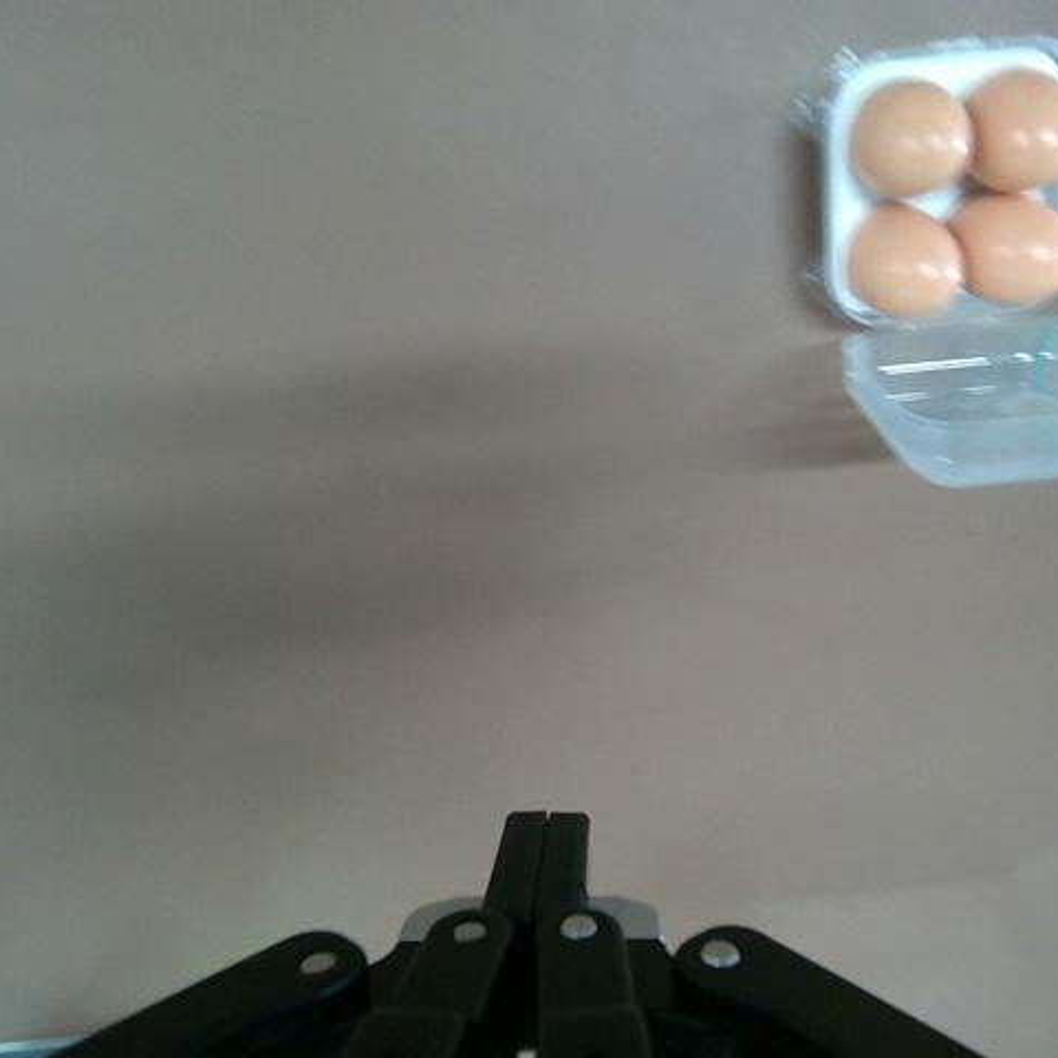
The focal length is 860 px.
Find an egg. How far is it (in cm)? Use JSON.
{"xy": [911, 137], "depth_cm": 32.0}
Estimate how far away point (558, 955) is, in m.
0.11
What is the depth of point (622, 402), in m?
0.40
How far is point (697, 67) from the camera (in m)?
0.35
